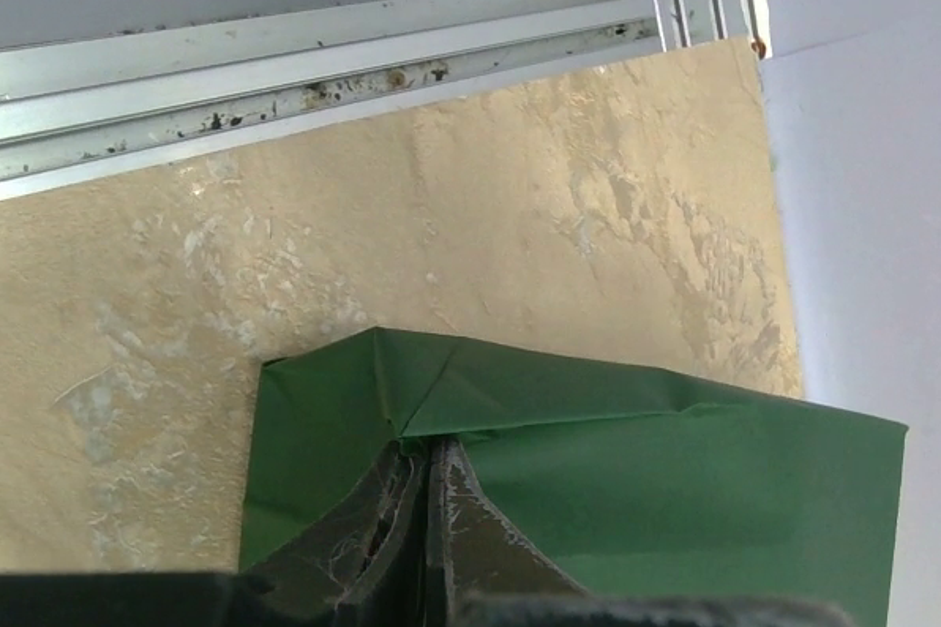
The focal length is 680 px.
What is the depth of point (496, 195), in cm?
25.0
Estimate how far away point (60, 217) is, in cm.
17.5
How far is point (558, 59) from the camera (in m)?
0.28
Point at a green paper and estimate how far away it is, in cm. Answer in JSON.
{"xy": [686, 484], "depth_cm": 18.3}
